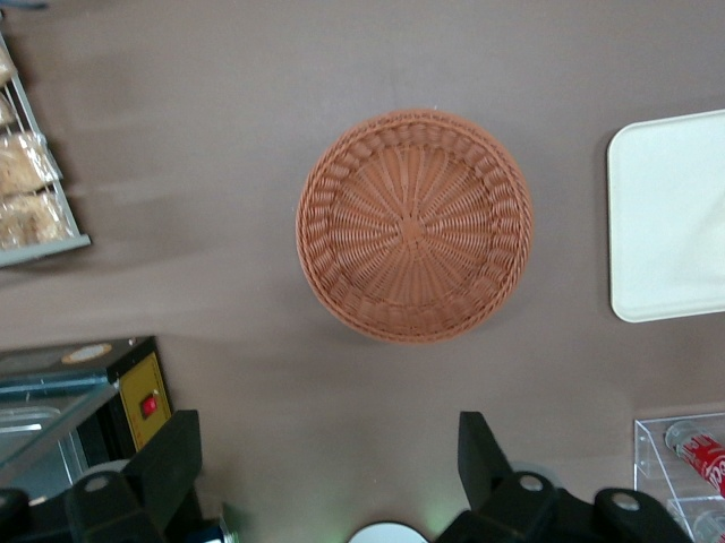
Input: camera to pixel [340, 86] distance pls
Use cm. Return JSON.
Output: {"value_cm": 56.0}
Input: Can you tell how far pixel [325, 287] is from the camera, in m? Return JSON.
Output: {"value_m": 0.578}
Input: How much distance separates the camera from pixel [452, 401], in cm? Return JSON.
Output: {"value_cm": 65.7}
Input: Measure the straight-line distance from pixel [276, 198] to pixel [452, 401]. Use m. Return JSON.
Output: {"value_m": 0.390}
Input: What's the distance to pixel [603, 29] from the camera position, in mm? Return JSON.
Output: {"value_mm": 531}
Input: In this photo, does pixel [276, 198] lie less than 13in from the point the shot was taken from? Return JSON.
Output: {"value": false}
